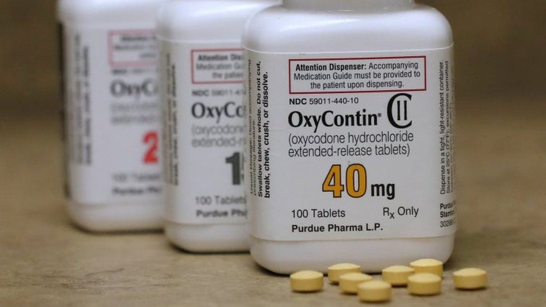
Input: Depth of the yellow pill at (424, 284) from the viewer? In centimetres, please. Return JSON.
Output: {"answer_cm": 37.7}
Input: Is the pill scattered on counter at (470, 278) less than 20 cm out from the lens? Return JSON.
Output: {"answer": false}
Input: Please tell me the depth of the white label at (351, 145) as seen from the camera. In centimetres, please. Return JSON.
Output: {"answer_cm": 39.2}
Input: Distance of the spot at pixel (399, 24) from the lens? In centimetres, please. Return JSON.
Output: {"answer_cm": 38.8}
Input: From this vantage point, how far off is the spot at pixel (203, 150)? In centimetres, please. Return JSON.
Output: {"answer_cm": 42.1}
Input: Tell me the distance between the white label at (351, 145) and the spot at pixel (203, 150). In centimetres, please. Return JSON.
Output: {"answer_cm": 4.4}
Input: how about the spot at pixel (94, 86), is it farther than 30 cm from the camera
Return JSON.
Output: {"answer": true}
